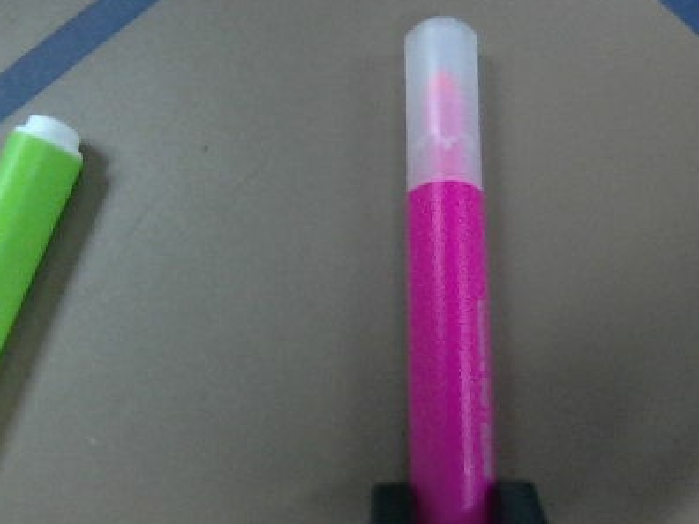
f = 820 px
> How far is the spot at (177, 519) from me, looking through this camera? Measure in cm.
It's about 16.4 centimeters away.
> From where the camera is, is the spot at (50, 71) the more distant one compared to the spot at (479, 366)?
yes
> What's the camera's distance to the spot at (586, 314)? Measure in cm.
Close to 16.2 centimeters.
